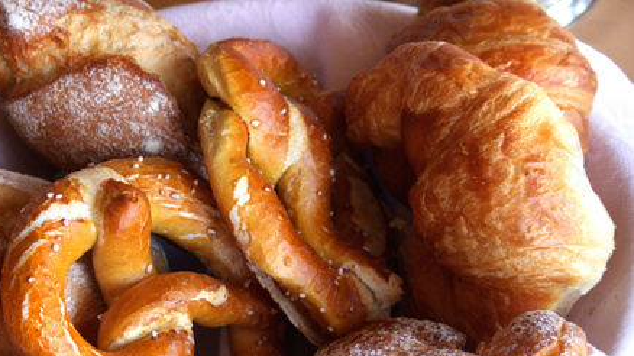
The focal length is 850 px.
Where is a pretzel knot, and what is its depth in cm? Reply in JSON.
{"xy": [285, 190], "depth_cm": 39.0}
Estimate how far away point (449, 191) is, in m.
0.348
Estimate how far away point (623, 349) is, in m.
0.341
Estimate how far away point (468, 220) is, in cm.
34.4
